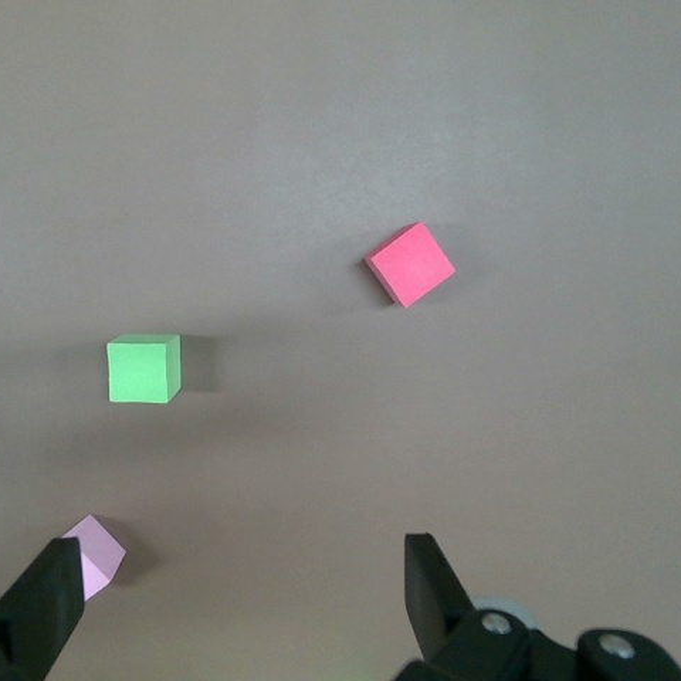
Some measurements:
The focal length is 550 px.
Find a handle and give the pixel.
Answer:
no handle in this image
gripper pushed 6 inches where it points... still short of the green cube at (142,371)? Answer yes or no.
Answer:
yes
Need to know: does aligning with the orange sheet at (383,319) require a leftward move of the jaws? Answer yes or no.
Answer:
no orange sheet in this image
